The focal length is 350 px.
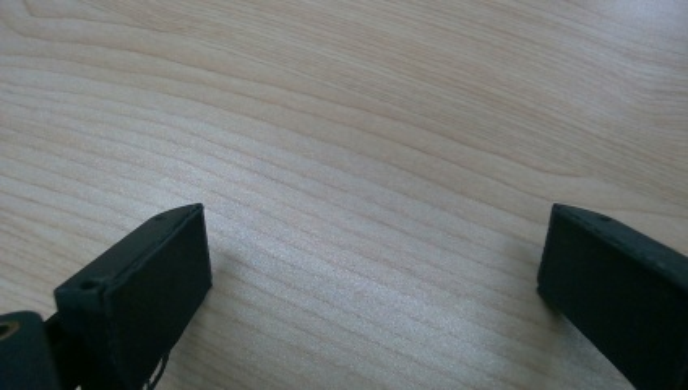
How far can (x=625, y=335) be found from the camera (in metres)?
0.065

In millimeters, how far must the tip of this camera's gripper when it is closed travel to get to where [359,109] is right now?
38

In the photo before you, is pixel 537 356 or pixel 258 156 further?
pixel 258 156

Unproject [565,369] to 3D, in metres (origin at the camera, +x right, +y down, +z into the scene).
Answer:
(0.056, 0.044, 0.087)

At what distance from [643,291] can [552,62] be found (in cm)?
10.4

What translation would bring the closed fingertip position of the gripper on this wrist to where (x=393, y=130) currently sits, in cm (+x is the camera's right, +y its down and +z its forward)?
(0.8, -2.8, 0.8)

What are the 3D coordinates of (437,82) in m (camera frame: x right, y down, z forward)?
(0.035, -0.042, 0.130)

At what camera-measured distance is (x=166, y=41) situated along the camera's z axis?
0.140 metres

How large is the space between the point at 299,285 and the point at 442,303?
39 millimetres

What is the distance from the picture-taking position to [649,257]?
0.061 meters

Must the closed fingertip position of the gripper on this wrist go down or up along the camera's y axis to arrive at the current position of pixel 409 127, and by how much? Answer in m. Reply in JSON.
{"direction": "up", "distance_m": 0.029}

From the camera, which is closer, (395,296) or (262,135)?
(395,296)

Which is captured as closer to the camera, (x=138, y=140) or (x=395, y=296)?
(x=395, y=296)

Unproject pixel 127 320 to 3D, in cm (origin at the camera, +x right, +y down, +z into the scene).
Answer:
(-3.5, 2.1, 5.7)

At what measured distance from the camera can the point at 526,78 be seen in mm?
131

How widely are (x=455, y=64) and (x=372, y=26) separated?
0.037 meters

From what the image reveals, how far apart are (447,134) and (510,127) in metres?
0.022

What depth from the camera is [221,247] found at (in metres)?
0.102

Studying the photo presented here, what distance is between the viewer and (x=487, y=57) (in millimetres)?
136

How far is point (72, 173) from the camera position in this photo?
0.371 ft

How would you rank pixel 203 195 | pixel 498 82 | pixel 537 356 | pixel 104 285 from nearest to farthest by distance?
pixel 104 285 < pixel 537 356 < pixel 203 195 < pixel 498 82

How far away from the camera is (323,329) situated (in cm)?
9.2

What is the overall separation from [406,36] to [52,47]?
0.461 feet

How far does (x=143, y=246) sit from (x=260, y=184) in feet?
0.164

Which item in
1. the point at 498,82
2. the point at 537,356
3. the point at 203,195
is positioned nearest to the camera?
the point at 537,356

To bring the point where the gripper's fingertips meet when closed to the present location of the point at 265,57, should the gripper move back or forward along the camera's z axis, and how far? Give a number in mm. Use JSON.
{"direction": "forward", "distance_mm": 24}

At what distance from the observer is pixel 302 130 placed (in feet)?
0.395
